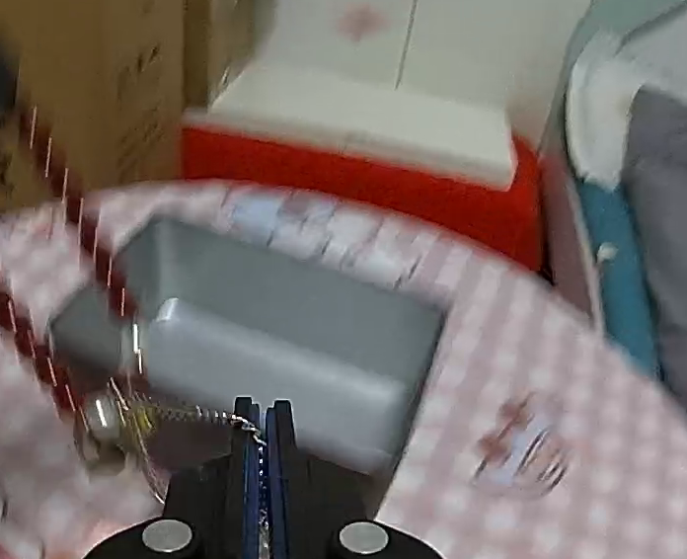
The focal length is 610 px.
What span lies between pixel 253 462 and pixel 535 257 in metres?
1.204

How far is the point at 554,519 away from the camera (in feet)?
0.855

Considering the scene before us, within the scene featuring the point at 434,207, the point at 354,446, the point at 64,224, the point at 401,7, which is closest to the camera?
the point at 354,446

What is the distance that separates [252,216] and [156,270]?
112mm

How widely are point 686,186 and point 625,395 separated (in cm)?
81.8

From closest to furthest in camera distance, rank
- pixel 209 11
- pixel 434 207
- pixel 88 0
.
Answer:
pixel 88 0 → pixel 209 11 → pixel 434 207

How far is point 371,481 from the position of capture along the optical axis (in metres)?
0.200

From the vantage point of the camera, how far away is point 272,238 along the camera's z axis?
1.242ft

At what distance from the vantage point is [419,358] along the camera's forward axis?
0.284m

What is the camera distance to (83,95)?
2.519 feet

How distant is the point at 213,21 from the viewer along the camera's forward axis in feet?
3.524

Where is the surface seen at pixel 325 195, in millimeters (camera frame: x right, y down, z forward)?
(-35, -168, 1212)

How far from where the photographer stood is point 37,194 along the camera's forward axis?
89.0cm

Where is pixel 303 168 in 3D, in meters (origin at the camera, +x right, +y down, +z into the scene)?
(-0.076, -0.217, 1.184)

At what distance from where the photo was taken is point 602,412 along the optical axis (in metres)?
0.316

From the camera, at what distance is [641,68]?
1.223 meters

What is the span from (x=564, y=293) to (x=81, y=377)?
38.38 inches

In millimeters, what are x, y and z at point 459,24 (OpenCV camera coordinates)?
(279, -576, 1297)

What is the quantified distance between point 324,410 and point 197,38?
0.987 meters

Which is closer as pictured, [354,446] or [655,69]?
[354,446]

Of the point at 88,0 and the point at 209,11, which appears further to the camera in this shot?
the point at 209,11

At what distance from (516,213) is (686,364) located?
0.539 m

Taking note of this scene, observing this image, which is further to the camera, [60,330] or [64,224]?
[64,224]
